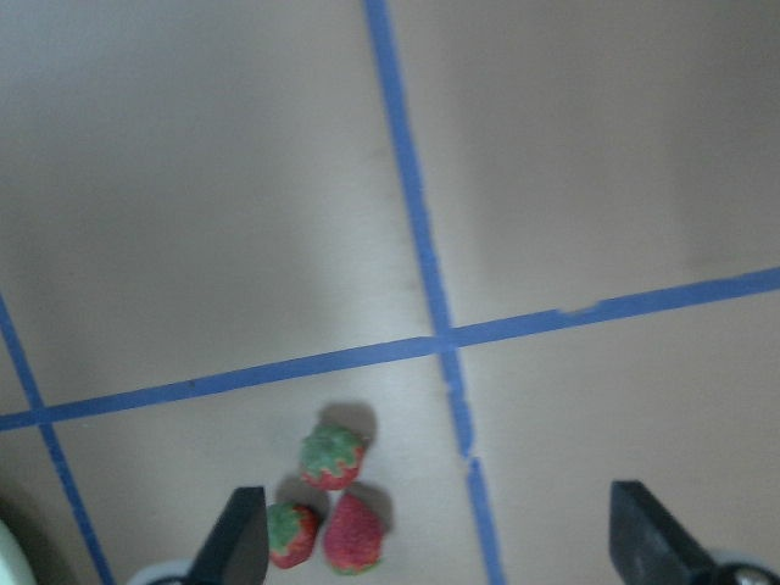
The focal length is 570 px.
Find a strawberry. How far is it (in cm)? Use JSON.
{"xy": [354, 533], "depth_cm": 28.1}
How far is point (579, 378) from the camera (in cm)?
26.3
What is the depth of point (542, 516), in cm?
28.5
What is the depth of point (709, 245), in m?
0.239
